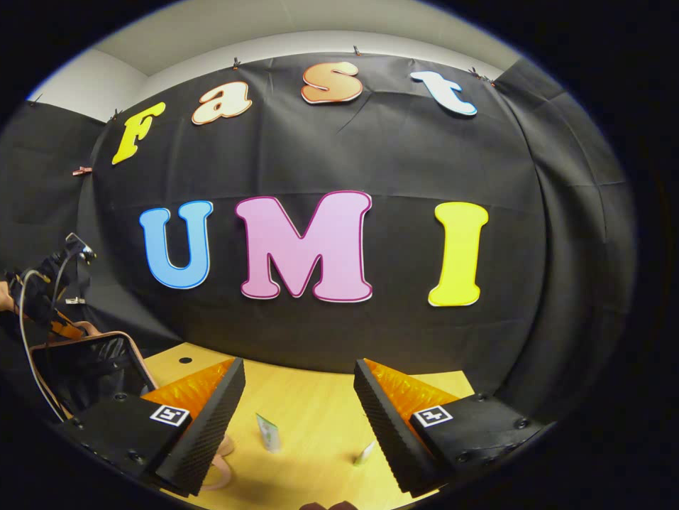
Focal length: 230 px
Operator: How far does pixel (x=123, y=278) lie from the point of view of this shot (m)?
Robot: ~0.63 m
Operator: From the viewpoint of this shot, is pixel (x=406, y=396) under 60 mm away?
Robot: no
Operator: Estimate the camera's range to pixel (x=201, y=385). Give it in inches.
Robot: ~3 in
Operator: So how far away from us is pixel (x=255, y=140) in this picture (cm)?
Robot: ~57 cm
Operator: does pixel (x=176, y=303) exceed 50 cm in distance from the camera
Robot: yes
